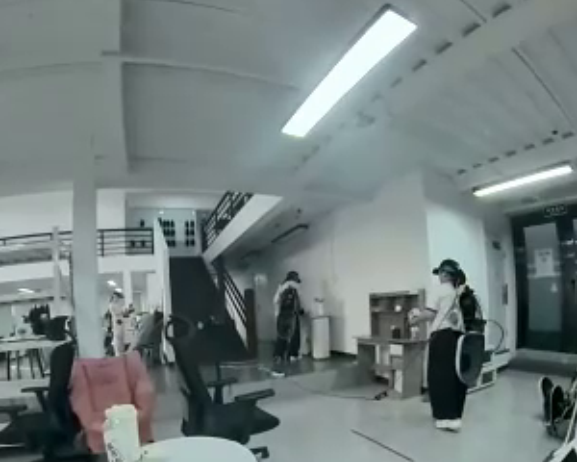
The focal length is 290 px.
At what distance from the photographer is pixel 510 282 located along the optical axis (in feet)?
14.580

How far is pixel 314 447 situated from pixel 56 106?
355.1cm

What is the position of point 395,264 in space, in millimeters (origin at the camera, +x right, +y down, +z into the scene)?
(1397, 389, 3772)

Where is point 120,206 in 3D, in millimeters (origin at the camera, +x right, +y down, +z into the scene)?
(-4522, -891, 7527)

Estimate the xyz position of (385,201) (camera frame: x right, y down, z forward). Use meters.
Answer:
(1.297, -0.436, 4.033)

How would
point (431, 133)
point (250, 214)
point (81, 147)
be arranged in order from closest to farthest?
point (81, 147) → point (431, 133) → point (250, 214)

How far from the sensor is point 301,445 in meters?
1.995

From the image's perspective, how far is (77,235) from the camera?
260.5 cm

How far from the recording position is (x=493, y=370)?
10.591 feet

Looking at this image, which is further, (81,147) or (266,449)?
(81,147)

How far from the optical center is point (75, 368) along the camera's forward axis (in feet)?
6.063

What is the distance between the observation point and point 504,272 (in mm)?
4415

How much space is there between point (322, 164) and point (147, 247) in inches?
249.47

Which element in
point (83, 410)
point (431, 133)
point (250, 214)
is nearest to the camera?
point (83, 410)

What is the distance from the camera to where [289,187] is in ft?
12.418

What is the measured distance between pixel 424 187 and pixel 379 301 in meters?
1.572

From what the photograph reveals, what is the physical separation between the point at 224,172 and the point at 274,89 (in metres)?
1.308

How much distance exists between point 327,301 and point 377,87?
327.4cm

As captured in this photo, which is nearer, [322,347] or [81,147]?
[81,147]

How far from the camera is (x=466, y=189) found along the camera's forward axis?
12.799 ft

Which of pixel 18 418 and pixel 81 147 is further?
pixel 81 147

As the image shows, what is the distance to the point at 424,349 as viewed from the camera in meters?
3.259

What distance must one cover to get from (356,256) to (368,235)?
0.360 metres
